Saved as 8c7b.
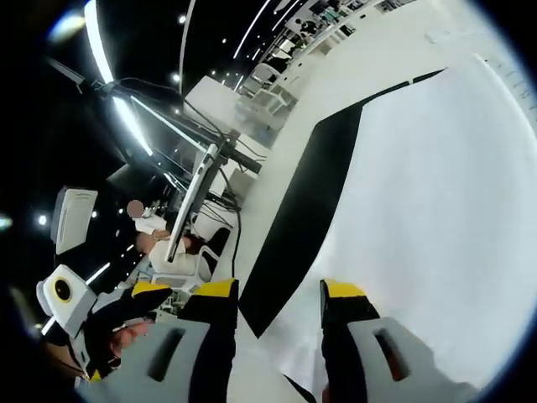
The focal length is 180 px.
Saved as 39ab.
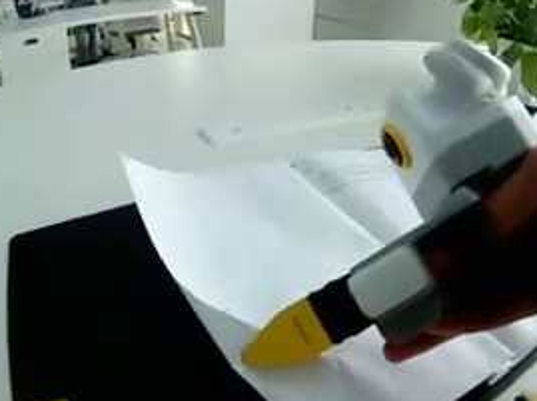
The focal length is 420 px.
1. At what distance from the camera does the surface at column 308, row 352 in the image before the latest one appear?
Approximately 94 mm
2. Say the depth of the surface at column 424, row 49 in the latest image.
Approximately 1253 mm
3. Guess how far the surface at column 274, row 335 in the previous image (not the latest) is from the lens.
Approximately 132 mm
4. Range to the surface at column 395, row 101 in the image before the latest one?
Approximately 133 mm
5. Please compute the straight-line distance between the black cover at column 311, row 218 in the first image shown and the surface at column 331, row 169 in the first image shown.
Approximately 61 mm
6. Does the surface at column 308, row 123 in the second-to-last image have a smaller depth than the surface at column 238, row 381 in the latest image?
No
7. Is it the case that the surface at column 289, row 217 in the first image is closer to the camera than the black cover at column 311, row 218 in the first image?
No
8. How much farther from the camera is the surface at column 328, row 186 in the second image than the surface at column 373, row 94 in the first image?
234 mm
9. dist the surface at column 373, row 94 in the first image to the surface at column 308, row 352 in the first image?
Approximately 289 mm
